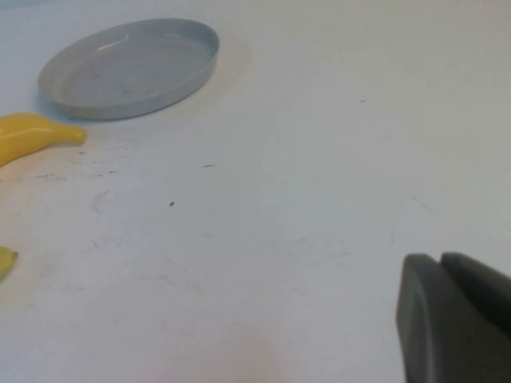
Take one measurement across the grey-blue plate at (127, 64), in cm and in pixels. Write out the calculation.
Physical size ≈ 17.8 cm
Edge pixels: (38, 91), (219, 49)
Size in pixels = √((219 - 38)² + (91 - 49)²) = 186 px
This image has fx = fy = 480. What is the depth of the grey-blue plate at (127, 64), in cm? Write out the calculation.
Depth = focal length · physical size / size in pixels = 480 · 17.8 / 186 = 45.9 cm
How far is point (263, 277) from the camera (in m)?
0.282
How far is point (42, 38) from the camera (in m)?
0.580
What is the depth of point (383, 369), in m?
0.233
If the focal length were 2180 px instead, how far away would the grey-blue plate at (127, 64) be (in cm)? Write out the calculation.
Depth = focal length · physical size / size in pixels = 2180 · 17.8 / 186 = 208.6 cm
